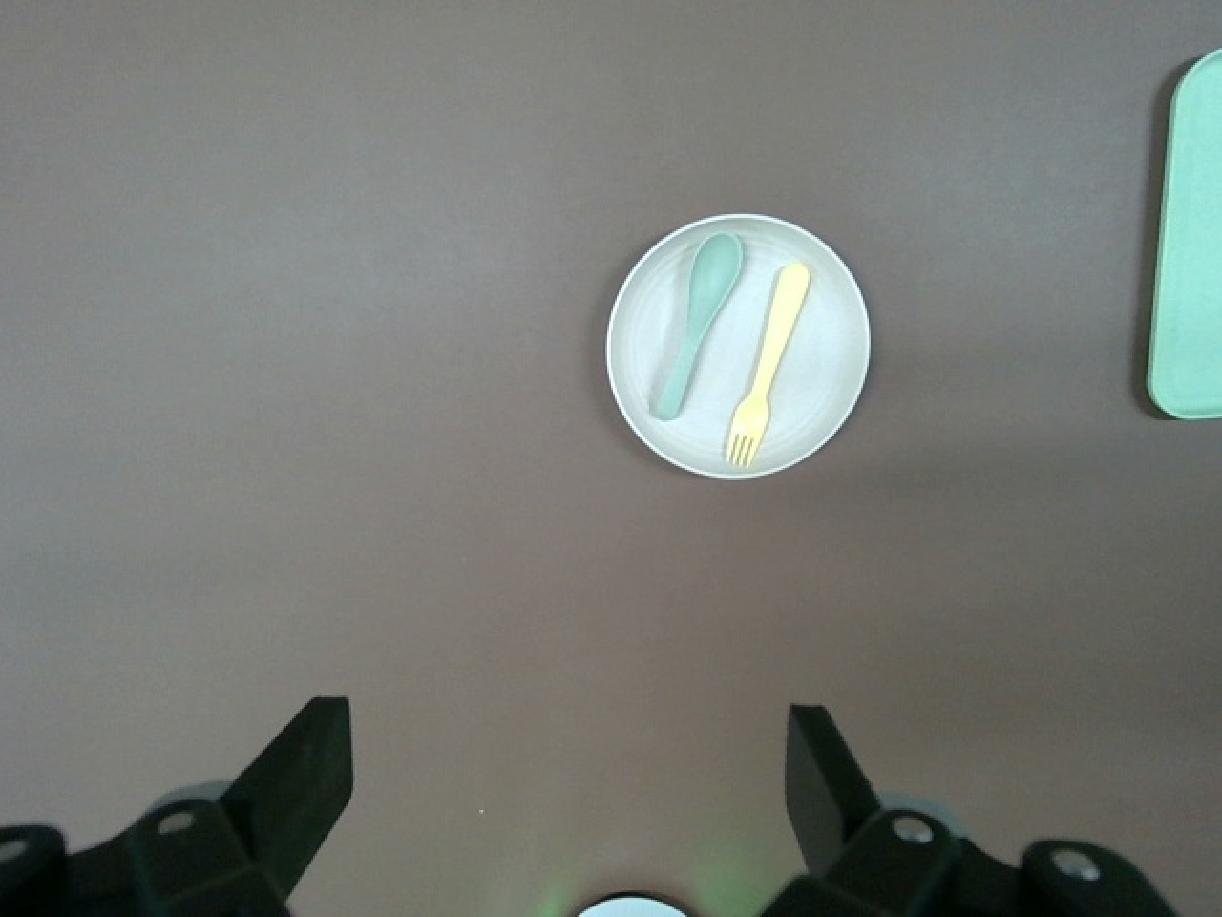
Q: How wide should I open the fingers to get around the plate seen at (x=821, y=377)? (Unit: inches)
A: 7.9 inches
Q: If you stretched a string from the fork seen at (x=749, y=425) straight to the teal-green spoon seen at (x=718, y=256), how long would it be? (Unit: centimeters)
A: 13.2 centimeters
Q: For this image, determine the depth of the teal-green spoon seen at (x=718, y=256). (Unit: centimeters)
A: 55.3 centimeters
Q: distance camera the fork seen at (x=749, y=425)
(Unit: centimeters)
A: 58.8 centimeters
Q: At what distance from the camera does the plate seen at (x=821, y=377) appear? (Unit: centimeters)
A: 58.3 centimeters
